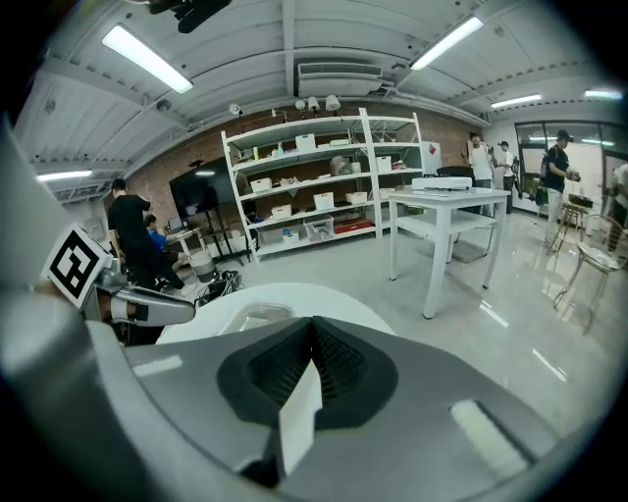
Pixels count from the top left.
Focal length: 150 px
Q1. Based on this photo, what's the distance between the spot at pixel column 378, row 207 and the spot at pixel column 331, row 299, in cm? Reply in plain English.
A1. My estimate is 209 centimetres.

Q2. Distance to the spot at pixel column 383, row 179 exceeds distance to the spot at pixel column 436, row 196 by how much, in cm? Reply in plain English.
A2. Just about 190 centimetres.

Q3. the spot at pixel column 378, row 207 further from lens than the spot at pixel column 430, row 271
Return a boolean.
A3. True

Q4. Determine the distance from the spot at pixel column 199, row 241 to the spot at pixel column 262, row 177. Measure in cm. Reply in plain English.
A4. About 168 centimetres.

